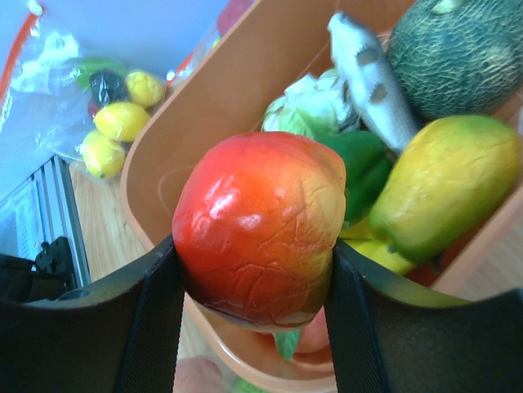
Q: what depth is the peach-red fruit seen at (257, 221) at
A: ~10 cm
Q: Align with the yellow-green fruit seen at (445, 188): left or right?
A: right
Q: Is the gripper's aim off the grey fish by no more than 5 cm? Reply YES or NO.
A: NO
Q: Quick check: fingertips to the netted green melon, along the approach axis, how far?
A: ~16 cm
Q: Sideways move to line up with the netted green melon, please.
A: 16 cm to the right
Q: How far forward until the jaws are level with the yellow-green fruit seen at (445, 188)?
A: ~4 cm
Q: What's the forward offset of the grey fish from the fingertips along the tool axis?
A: ~16 cm
